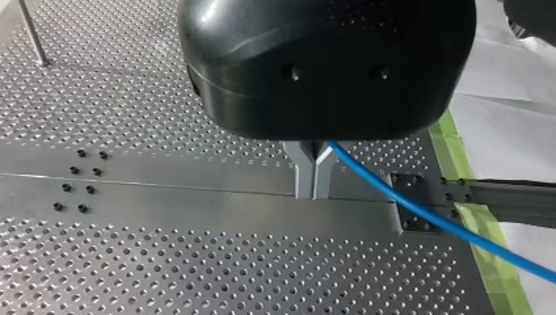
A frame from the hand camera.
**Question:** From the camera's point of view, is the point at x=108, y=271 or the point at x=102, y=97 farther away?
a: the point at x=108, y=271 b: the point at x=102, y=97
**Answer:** b

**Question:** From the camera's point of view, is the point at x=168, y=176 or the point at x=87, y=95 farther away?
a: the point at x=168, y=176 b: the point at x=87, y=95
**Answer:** b

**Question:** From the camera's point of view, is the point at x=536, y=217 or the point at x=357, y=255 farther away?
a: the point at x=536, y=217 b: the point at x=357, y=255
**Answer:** a

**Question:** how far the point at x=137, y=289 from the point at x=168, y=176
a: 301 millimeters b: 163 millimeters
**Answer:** b

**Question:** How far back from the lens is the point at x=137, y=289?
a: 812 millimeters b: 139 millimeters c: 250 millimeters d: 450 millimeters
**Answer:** d

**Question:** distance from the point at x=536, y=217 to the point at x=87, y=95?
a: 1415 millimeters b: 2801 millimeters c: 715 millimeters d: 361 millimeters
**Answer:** c

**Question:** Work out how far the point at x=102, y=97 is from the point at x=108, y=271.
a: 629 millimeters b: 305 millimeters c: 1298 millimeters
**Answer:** b

